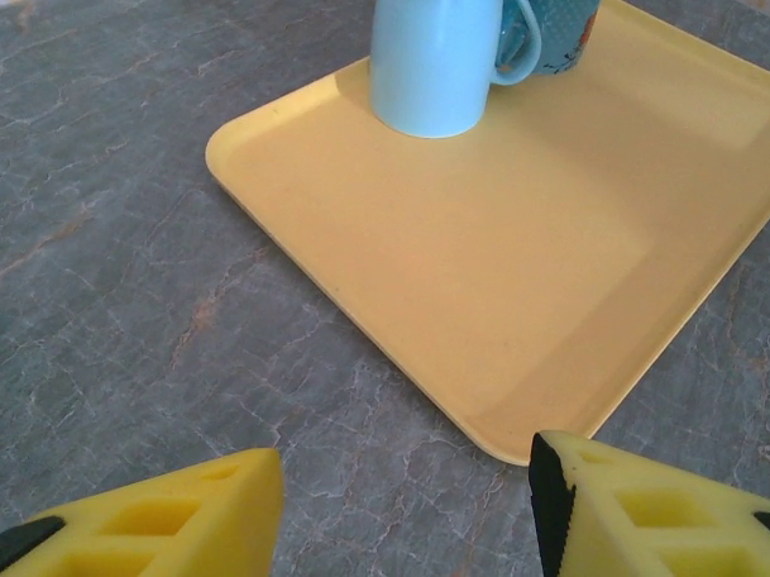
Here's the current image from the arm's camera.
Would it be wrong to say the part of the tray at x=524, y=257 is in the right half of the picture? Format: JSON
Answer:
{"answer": "no"}
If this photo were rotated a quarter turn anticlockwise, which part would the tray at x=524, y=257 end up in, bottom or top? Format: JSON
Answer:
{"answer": "top"}
